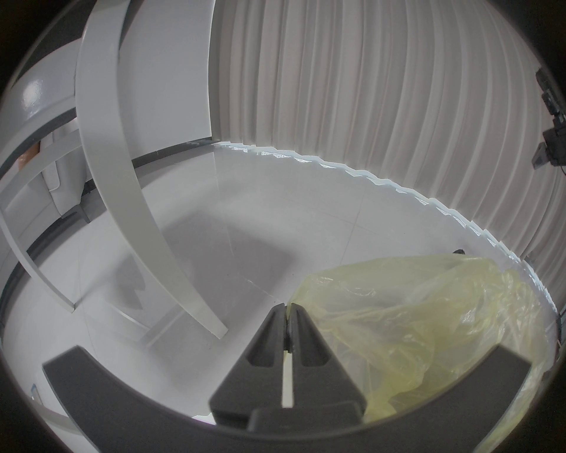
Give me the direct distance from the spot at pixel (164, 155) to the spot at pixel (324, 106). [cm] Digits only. 153.7
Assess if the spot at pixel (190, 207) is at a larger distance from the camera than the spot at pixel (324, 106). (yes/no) no
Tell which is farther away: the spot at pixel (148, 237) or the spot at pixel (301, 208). spot at pixel (301, 208)
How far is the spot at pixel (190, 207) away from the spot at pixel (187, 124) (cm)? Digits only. 138.7
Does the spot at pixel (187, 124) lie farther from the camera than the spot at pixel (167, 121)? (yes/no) yes
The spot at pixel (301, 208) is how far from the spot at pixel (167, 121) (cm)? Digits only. 160.7
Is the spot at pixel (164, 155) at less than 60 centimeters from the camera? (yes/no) no
